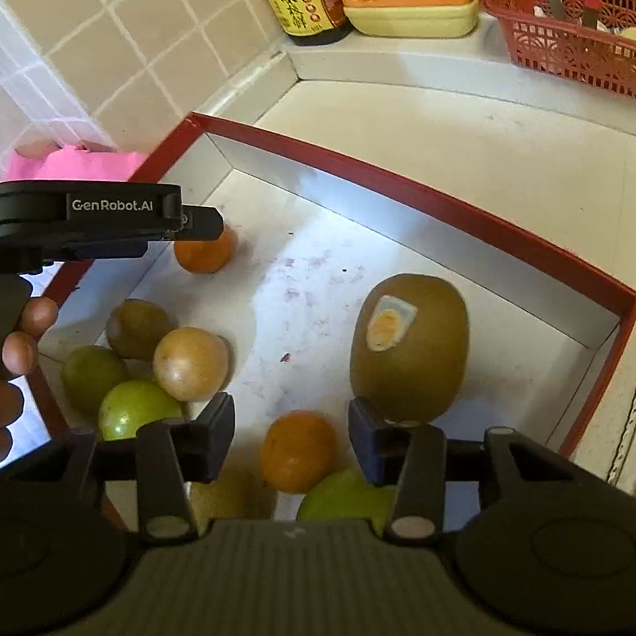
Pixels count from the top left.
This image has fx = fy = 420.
In distance from the camera, the large kiwi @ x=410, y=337 compared with the red basket @ x=572, y=51 is closer.
Vertical direction in the photo, the red basket @ x=572, y=51 to the large kiwi: down.
the on-screen vertical direction for getting the green fruit @ x=132, y=403 to the red basket @ x=572, y=51 is up
Measured against the red basket @ x=572, y=51, the orange fruit @ x=298, y=454 falls to the left in the image.
